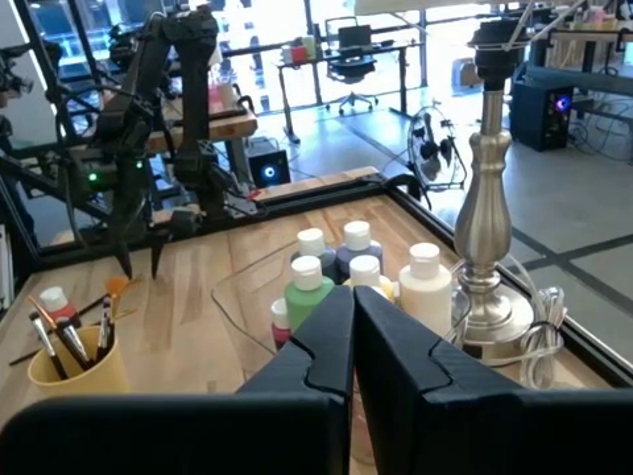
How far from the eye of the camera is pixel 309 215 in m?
0.883

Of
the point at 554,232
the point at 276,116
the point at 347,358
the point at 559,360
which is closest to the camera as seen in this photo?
the point at 347,358

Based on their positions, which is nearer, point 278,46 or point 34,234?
point 34,234

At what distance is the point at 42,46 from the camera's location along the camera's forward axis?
5.011 ft

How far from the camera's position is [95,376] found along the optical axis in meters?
0.401

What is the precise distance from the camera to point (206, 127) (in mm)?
809

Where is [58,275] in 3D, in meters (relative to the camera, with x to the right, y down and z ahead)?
(-0.472, 0.069, 0.785)

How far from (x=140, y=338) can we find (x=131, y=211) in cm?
19.7

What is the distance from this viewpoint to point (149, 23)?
0.698 m

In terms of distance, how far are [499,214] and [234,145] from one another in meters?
1.443

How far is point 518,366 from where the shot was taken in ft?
1.501

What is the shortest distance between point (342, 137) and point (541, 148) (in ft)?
5.320

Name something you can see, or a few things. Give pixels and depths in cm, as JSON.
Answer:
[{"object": "office chair", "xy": [354, 56], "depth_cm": 377.8}]

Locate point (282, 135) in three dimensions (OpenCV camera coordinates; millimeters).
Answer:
(-326, -995, 4192)

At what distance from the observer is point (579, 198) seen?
2.549 metres

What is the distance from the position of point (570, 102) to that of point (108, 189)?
333.5cm

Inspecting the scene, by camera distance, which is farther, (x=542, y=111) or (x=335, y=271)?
(x=542, y=111)

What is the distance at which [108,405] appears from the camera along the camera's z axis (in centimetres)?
3.5
